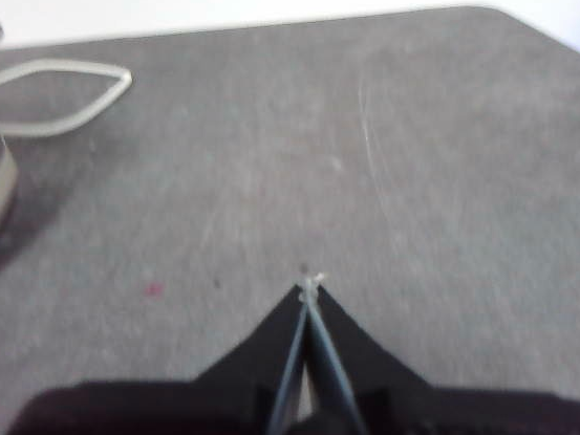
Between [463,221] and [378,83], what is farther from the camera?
[378,83]

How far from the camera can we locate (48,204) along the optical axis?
0.361m

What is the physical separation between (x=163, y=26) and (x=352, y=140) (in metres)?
0.430

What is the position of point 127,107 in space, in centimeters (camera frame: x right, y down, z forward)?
(-16.6, -11.3, 49.3)

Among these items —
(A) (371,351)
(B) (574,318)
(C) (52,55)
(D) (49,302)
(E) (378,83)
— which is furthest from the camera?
(C) (52,55)

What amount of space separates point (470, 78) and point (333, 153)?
8.51 inches

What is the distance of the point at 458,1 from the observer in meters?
0.726

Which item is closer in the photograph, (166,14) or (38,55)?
(38,55)

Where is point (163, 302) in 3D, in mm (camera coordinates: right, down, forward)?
(-72, 48, 275)

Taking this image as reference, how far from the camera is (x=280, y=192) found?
0.354 metres

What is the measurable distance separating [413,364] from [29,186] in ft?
1.046

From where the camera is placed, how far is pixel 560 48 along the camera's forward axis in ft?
1.827

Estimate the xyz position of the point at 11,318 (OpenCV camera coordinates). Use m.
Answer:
(-0.154, 0.056, 0.273)

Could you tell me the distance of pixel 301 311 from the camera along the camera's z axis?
11.0cm

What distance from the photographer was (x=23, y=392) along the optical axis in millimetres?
235

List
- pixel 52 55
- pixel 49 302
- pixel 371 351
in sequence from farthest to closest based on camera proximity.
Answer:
pixel 52 55, pixel 49 302, pixel 371 351

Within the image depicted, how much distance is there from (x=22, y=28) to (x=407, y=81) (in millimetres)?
540

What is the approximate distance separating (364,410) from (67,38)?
75.7cm

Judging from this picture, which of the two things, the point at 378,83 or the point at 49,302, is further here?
the point at 378,83

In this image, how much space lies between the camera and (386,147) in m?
0.397

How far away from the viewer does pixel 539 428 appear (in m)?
0.053

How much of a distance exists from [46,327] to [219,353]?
99 mm

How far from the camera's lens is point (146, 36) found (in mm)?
685
